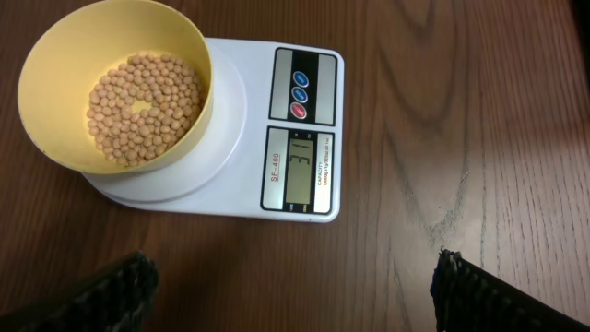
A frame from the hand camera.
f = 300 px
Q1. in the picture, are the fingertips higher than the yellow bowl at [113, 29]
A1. no

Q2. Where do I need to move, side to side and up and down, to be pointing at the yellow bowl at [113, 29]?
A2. 13.1 cm to the left, 6.7 cm up

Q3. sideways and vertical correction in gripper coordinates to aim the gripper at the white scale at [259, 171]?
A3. 2.9 cm to the left, 3.5 cm down

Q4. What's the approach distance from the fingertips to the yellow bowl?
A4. ~16.3 cm

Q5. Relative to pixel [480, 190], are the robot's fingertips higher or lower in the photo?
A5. lower

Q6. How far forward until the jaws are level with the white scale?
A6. ~14.0 cm

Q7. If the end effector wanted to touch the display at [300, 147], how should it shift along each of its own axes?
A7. 0.3 cm to the right, 2.1 cm down, 15.5 cm forward

